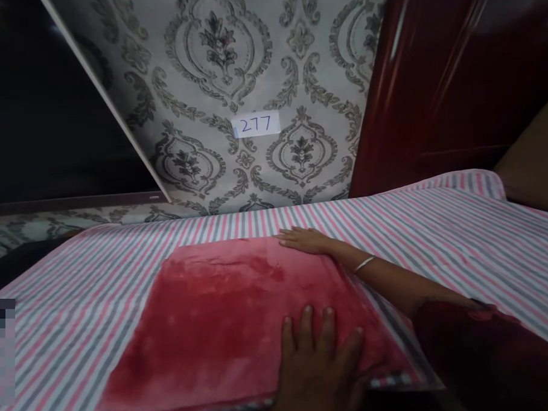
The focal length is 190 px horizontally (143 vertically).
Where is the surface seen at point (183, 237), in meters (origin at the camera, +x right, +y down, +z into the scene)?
(-0.272, 0.126, 0.571)

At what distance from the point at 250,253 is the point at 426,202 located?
612 millimetres

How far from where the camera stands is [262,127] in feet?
1.75

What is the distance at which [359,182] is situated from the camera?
2.255 ft

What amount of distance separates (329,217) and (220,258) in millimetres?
362

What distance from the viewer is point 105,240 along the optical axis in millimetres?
593

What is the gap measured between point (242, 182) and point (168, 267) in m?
0.39

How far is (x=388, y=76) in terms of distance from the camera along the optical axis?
47.2cm

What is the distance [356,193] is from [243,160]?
43.5cm

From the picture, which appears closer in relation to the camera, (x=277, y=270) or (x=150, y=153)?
(x=277, y=270)

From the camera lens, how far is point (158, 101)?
45.8 cm

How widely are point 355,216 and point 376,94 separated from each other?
42.3 cm

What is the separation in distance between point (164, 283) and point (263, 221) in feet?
1.12

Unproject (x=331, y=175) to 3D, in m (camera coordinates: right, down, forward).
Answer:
(0.197, -0.138, 0.678)

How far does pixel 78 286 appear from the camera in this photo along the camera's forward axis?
0.43 meters

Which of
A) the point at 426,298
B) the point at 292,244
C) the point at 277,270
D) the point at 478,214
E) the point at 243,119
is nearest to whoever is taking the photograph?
the point at 426,298

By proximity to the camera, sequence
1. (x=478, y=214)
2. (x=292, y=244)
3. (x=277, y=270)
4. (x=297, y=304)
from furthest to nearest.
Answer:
(x=478, y=214) → (x=292, y=244) → (x=277, y=270) → (x=297, y=304)

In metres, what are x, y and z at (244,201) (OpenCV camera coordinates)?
(-0.110, -0.019, 0.703)

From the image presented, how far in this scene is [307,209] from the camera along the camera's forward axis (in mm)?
659

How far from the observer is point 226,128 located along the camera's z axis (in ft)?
1.71

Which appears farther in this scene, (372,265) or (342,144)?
(342,144)

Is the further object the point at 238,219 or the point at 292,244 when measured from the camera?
the point at 238,219

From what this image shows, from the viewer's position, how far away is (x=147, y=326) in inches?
11.27
